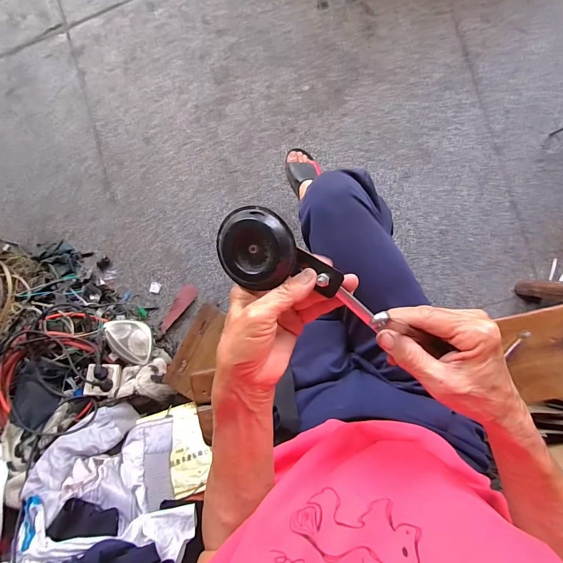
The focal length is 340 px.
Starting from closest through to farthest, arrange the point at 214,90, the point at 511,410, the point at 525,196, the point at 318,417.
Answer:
the point at 511,410 < the point at 318,417 < the point at 525,196 < the point at 214,90

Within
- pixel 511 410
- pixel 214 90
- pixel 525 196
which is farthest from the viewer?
pixel 214 90

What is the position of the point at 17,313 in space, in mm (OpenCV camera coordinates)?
(-824, 101, 1068)

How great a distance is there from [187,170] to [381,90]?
627 mm

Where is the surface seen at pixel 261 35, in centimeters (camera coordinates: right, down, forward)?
(-6.3, -75.5, 104.8)

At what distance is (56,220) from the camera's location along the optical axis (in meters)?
1.11

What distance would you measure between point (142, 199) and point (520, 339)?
1.04 metres

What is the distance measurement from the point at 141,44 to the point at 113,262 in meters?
0.70

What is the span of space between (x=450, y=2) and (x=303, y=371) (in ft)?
3.71

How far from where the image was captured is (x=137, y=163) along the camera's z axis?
1083 millimetres

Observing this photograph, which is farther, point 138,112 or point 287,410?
point 138,112

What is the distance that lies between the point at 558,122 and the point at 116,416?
142.9 centimetres

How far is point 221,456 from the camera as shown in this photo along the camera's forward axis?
31.4cm

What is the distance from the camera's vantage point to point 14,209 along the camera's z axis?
1148 millimetres

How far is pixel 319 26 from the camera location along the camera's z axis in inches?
40.54

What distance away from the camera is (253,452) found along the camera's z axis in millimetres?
310

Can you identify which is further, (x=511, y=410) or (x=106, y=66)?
(x=106, y=66)

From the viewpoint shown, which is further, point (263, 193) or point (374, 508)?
point (263, 193)

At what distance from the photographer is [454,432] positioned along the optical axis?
1.336 feet

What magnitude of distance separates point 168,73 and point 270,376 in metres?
1.12

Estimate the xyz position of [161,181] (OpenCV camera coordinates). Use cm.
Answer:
(-37.6, -31.6, 107.3)

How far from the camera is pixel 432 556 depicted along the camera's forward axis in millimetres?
227

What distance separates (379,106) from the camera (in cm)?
99.5
